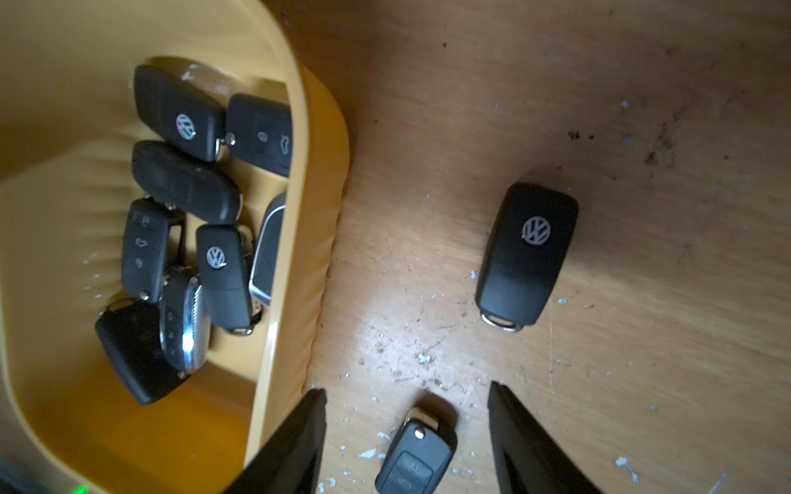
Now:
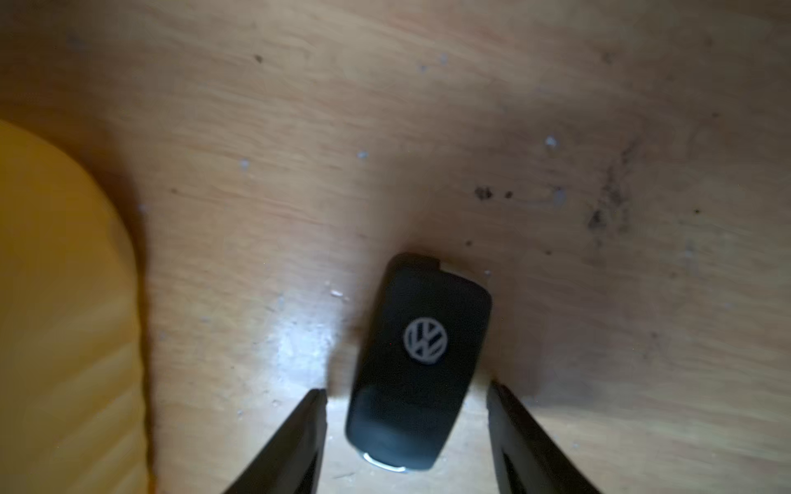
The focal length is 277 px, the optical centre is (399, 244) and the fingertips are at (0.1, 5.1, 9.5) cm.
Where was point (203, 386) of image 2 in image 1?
[364, 251]
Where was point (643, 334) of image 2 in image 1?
[678, 243]
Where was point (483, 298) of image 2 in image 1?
[574, 206]
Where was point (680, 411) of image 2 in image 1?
[703, 307]
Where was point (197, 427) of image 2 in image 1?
[353, 279]
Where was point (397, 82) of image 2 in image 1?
[527, 62]
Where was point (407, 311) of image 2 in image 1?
[525, 212]
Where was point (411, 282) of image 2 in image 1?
[528, 192]
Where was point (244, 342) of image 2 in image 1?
[397, 223]
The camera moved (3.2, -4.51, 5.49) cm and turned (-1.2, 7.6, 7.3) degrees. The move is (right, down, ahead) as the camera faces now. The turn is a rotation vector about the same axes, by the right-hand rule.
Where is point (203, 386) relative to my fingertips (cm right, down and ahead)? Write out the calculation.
In image 1: (364, 251)
Lens distortion: small
Corrected for the turn = (364, 251) rotated by (1.2, -7.6, -7.3) degrees = (327, 252)
Parallax in y = 252 - 386 = -134 px
Pixels from centre = 252 - 244 = 8 px
Depth = (focal length · move down - pixels from centre · move ahead) / parallax = (277 · (-4.51) - 8 · 5.49) / (-134) = (-1249.27 - 43.92) / (-134) = -1293.19 / (-134) = 9.7 cm
Right of the camera ≈ -7.0 cm
Down from the camera ≈ 4.6 cm
Offset = (right, down, depth) - fingertips = (-7.0, 4.6, 9.7) - (0.1, 5.1, 9.5) = (-7.1, -0.5, 0.2) cm
Between the fingers? no
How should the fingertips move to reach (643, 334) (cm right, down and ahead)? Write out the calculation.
In image 1: (678, 243)
Lens distortion: small
Corrected for the turn = (678, 243) rotated by (1.2, -7.6, -7.3) degrees = (610, 208)
Parallax in y = 208 - 334 = -126 px
Pixels from centre = 208 - 244 = -36 px
Depth = (focal length · move down - pixels from centre · move ahead) / parallax = (277 · (-4.51) - (-36) · 5.49) / (-126) = (-1249.27 - (-197.64)) / (-126) = -1051.63 / (-126) = 8.3 cm
Right of the camera ≈ 7.3 cm
Down from the camera ≈ 2.5 cm
Offset = (right, down, depth) - fingertips = (7.3, 2.5, 8.3) - (0.1, 5.1, 9.5) = (7.2, -2.6, -1.2) cm
Between the fingers? no
